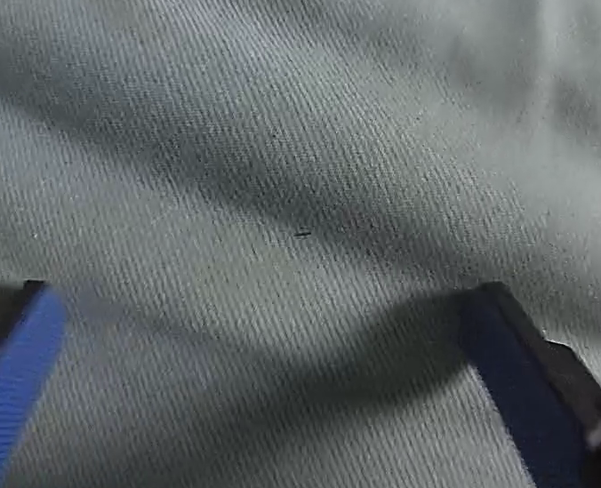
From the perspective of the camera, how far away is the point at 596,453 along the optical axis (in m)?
0.07

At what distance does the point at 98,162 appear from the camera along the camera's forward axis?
14.5 centimetres

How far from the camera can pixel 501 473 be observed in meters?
0.14

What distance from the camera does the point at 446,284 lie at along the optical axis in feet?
0.48

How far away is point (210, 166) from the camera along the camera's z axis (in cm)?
14.6

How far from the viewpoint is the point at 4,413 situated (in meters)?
0.09

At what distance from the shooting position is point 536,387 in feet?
0.32

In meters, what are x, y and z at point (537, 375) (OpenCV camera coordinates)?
(0.045, 0.027, 0.099)

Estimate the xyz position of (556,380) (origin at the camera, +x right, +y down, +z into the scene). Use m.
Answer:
(0.046, 0.027, 0.092)

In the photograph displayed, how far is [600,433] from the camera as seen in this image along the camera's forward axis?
0.08 meters

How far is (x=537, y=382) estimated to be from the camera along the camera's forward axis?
9.8cm
